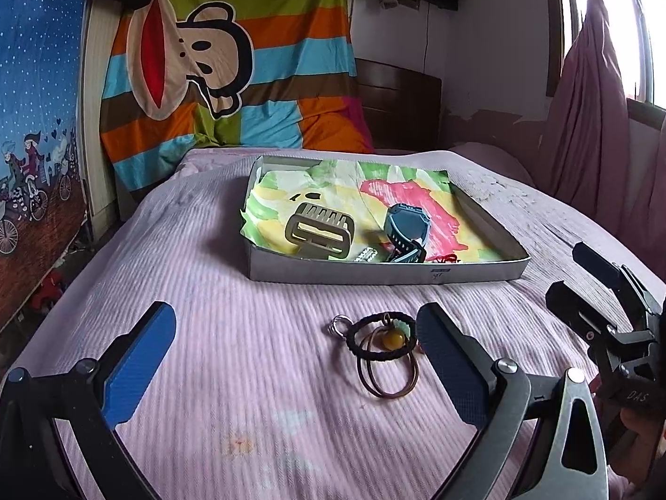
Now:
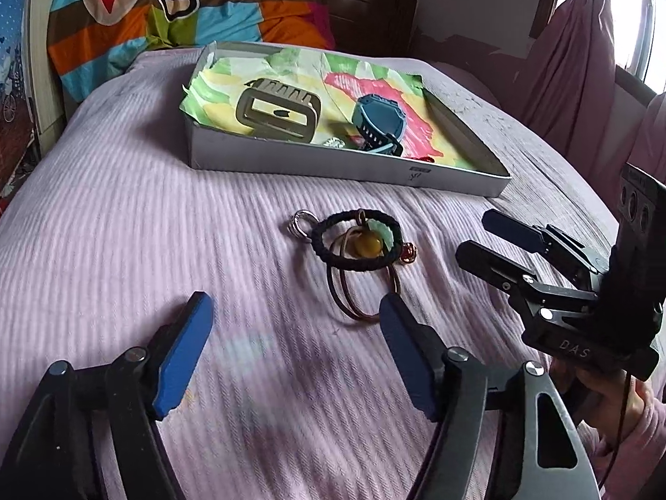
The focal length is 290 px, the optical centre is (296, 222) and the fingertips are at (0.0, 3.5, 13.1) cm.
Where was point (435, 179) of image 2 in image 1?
[456, 275]
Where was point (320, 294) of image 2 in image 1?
[352, 379]
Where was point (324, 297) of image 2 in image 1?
[355, 381]
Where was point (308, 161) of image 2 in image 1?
[345, 274]
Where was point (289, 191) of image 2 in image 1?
[329, 299]
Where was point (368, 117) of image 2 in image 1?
[397, 227]
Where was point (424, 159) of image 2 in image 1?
[447, 256]
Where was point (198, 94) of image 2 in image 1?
[252, 213]
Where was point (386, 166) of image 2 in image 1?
[411, 272]
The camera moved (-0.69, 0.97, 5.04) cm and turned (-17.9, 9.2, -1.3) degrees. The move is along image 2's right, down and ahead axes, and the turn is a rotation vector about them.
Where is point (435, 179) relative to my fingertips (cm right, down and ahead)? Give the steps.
In image 1: (456, 275)
Lens distortion: too large to triangulate
Estimated depth: about 23.7 cm
Right of the camera: about 12.5 cm
Down from the camera: about -3.9 cm
From the fingertips = (right, down, depth) - fingertips = (12.5, -3.9, 23.7) - (0.0, 3.5, 13.1) = (12.5, -7.4, 10.6) cm
Would the fingertips close on that exact spot? no
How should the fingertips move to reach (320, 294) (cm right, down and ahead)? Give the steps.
In image 1: (352, 379)
Lens distortion: too large to triangulate
Estimated depth: about 14.2 cm
Right of the camera = (x - centre x) * depth / focal length = (320 - 296) * 14.2 / 290 = 1.2 cm
Down from the camera = (y - centre y) * depth / focal length = (294 - 222) * 14.2 / 290 = 3.5 cm
From the fingertips = (right, down, depth) - fingertips = (1.2, 3.5, 14.2) - (0.0, 3.5, 13.1) = (1.2, 0.0, 1.1) cm
Would the fingertips close on that exact spot? maybe
